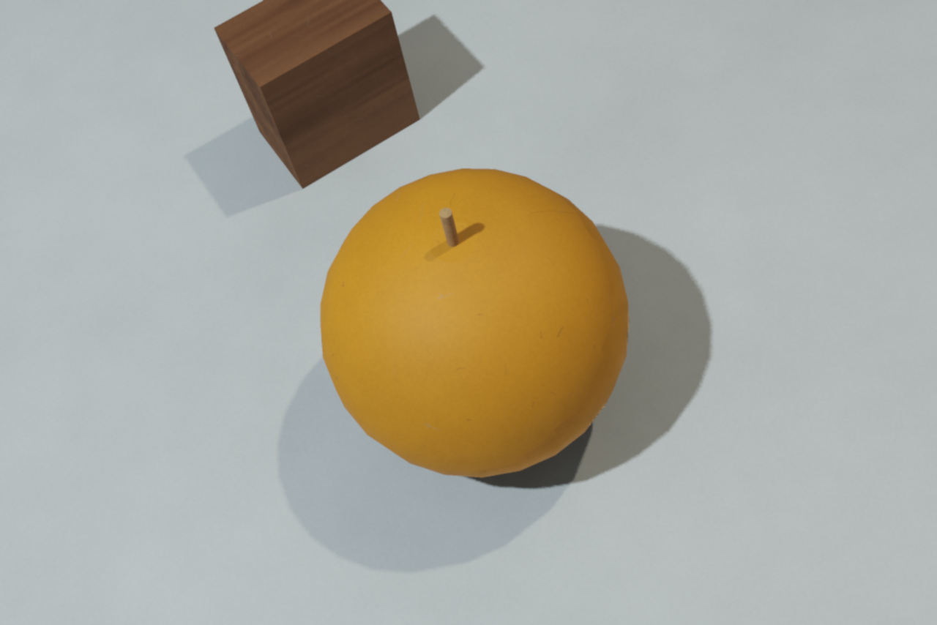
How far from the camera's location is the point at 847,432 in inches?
11.24

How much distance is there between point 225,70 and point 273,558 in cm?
16.0

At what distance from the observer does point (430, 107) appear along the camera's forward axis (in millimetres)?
356

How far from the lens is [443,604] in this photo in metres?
0.278

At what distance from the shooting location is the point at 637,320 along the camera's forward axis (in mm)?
309

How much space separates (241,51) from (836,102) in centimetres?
16.2

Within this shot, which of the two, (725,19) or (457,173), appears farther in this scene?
(725,19)

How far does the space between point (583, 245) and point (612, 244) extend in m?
0.066

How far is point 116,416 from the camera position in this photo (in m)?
0.316

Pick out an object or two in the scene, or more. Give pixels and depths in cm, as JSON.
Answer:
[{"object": "block", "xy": [320, 79], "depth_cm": 32.0}]

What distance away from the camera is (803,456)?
284 millimetres

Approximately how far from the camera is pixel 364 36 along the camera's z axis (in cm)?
31.8

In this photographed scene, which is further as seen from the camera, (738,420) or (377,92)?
(377,92)

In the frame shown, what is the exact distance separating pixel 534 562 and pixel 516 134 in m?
0.126

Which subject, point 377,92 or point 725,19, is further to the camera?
point 725,19

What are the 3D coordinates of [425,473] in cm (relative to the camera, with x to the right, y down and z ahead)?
(-1.0, 3.9, 29.5)

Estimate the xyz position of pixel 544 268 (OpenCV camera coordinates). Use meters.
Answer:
(0.016, -0.009, 0.249)

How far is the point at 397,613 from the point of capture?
0.912 ft
